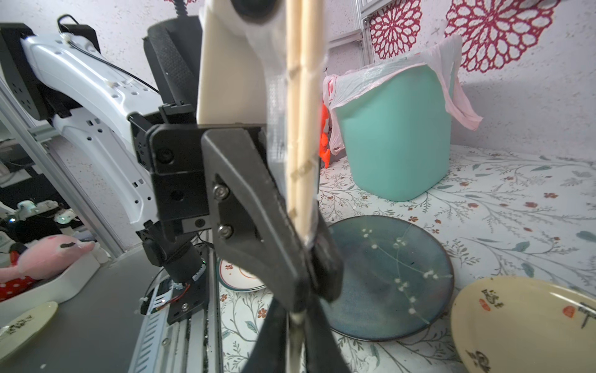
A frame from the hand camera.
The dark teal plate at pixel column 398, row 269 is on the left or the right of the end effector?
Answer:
right
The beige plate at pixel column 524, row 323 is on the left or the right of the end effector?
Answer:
right
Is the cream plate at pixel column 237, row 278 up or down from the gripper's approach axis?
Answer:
down
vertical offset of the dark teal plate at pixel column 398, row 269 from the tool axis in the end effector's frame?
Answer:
15.8 cm down
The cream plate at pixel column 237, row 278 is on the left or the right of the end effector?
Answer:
left
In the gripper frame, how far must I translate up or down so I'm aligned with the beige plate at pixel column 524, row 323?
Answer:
13.3 cm down
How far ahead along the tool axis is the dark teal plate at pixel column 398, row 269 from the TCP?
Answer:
16.1 cm
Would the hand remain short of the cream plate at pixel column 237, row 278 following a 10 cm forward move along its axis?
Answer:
yes
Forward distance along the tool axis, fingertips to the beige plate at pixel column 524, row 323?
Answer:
7.4 cm
